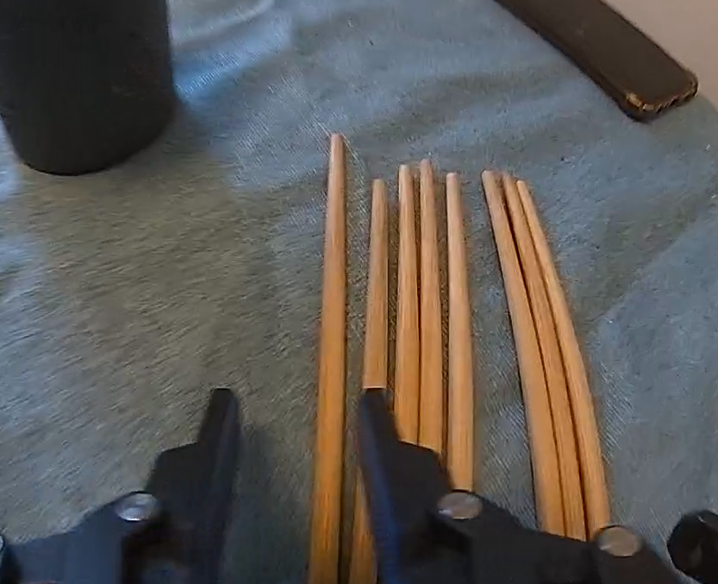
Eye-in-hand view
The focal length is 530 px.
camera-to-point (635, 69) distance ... 251 millimeters
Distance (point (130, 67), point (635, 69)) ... 258 millimeters
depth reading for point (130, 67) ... 152 millimeters
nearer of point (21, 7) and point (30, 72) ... point (21, 7)
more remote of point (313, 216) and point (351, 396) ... point (313, 216)
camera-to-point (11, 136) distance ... 162 millimeters
